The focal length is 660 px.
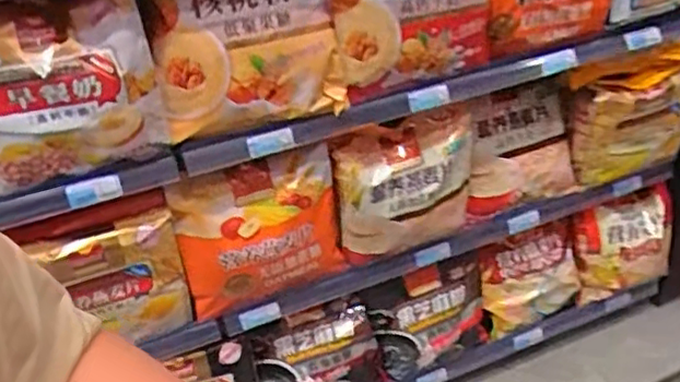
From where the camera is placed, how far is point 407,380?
5.369 feet

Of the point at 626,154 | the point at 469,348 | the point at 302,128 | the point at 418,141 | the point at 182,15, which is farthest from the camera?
the point at 469,348

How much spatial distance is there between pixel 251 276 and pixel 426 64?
532 millimetres

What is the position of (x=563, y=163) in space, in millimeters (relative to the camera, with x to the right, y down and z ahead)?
(509, -63, 1511)

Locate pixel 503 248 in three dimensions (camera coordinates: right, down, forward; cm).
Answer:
(39.8, 14.0, 161.5)

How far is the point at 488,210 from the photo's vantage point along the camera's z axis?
1513mm

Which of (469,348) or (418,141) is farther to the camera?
(469,348)

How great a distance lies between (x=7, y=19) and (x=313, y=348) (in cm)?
92.3

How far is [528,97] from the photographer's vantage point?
4.752 ft

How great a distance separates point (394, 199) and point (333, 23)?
385mm

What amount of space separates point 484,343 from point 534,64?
29.42 inches

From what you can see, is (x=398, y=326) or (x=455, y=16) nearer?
(x=455, y=16)

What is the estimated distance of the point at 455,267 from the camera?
156.4 centimetres

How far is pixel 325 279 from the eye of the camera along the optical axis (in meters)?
1.433

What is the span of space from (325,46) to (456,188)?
0.451 m

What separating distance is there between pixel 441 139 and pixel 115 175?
645 millimetres

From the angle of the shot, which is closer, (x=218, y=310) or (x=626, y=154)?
(x=218, y=310)

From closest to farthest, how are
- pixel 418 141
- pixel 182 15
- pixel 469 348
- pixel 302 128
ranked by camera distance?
pixel 182 15 → pixel 302 128 → pixel 418 141 → pixel 469 348

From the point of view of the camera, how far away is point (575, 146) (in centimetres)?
150.9

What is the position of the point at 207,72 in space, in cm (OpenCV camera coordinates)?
(-22.2, -19.9, 111.0)

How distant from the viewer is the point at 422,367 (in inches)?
63.94

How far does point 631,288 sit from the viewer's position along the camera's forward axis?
5.817 ft

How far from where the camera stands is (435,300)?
5.145ft
